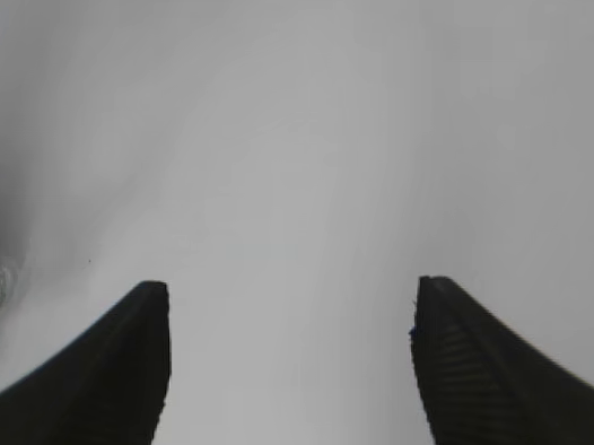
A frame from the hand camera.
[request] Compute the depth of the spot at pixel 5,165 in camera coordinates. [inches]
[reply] 19.0in.
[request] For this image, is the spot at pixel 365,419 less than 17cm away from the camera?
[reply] Nope.
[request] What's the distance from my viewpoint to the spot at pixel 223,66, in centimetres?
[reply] 48.6cm.
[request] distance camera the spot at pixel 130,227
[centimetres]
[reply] 45.6cm.
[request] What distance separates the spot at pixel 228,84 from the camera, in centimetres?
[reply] 48.1cm.
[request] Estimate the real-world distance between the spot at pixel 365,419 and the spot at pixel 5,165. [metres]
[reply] 0.365m.
